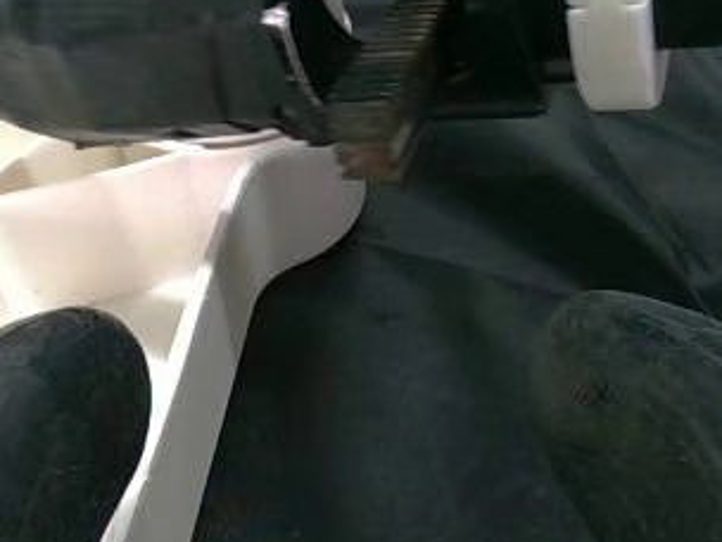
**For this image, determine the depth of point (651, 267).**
Approx. 215 mm

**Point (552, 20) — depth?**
Approx. 142 mm

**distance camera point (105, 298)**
Approx. 193 mm

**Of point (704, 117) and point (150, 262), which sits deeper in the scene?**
Point (704, 117)

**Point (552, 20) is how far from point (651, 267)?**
Approx. 89 mm

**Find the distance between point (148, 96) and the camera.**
Approx. 137 mm

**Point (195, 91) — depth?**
Approx. 133 mm

